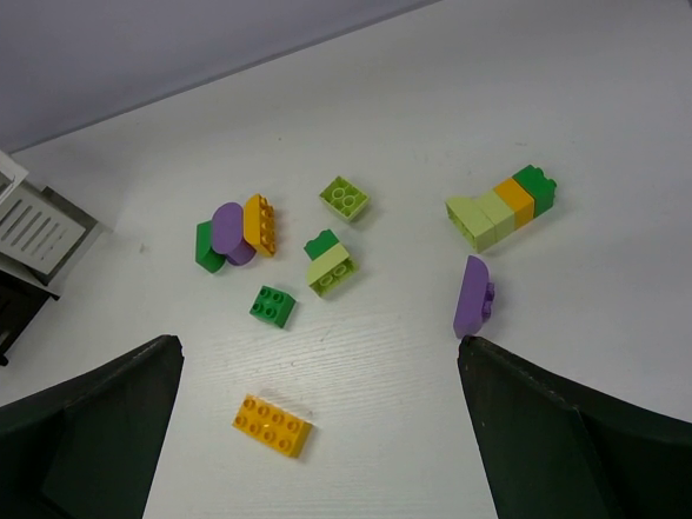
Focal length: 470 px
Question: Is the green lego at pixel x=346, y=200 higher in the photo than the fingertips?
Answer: yes

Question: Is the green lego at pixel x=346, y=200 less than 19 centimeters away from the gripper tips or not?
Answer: no

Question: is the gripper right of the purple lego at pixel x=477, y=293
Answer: no

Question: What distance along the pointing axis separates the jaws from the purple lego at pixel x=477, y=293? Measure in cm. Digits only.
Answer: 15.0

